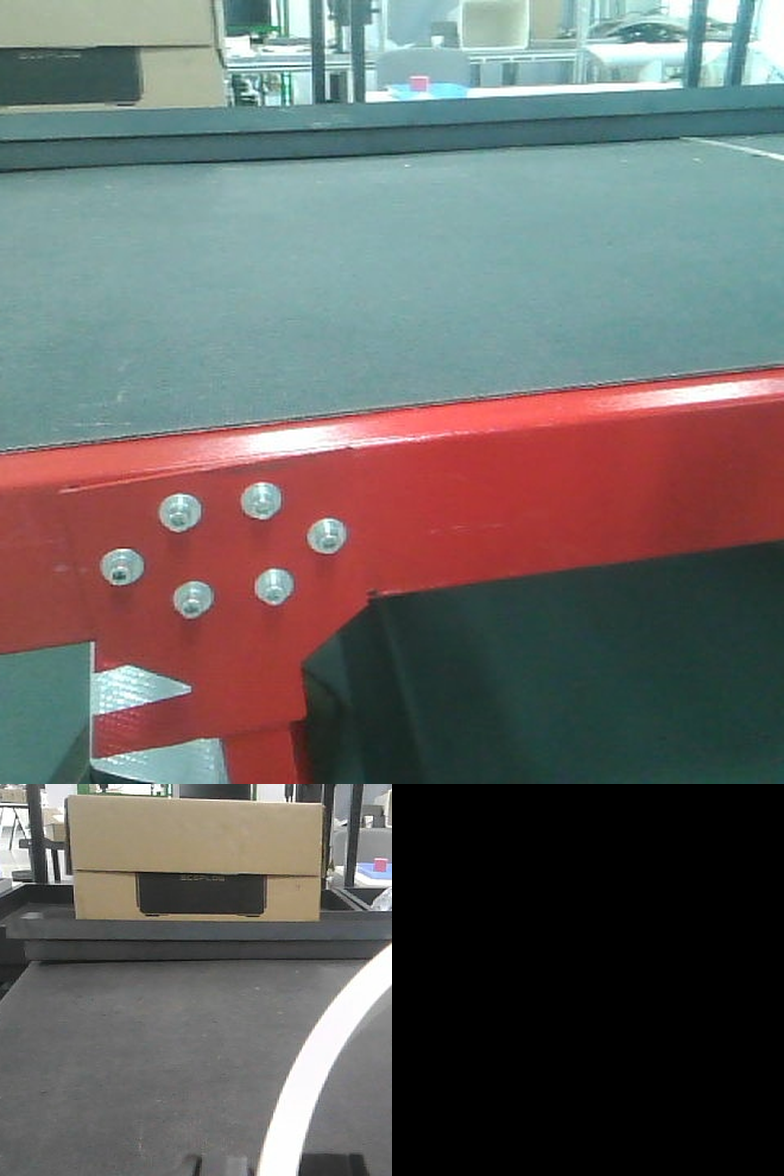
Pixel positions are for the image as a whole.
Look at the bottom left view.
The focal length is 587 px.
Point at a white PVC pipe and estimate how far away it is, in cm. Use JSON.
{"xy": [372, 993], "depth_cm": 12.3}
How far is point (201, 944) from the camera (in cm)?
109.2
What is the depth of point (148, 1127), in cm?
58.1
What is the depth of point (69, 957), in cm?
107.1
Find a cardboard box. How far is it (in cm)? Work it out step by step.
Pixel: (194, 857)
Endpoints: (70, 857), (320, 863)
Size in the image = sqrt((320 - 70)**2 + (863 - 857)**2) = 250 px
True size ~ 44.4 cm
Depth = focal length * true size / size in the image = 587 * 44.4 / 250 = 104.3 cm
